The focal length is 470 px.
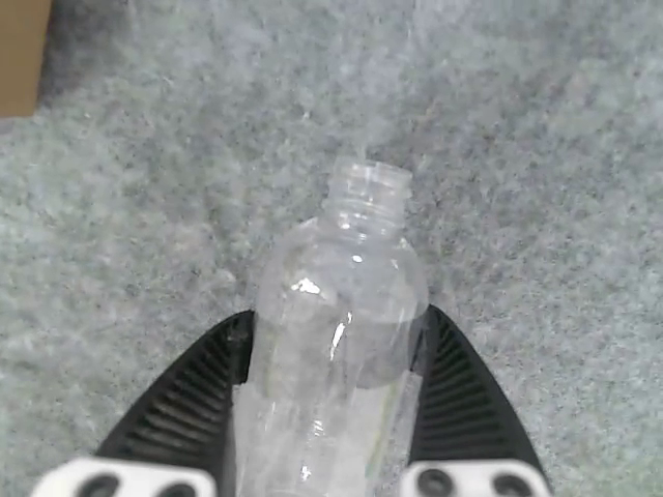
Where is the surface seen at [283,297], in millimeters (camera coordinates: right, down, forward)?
(-13, 15, 137)

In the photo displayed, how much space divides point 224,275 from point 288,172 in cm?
4.0

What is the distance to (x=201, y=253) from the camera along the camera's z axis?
0.152 m

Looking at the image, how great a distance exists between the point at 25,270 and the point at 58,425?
57 mm

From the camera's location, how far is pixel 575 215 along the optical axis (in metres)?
0.162

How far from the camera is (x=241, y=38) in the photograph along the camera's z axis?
0.135 metres

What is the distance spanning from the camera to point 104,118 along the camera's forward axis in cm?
13.8

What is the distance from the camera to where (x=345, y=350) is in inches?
5.35

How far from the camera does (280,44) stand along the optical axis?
0.137 m

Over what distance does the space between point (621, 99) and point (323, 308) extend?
11.6 cm

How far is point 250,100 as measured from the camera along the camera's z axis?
0.460 feet

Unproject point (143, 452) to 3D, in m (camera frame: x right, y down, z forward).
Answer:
(-0.031, 0.036, 0.081)

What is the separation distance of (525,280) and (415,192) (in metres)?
0.052

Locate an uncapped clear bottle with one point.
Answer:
[348,341]

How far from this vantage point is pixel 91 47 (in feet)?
0.433
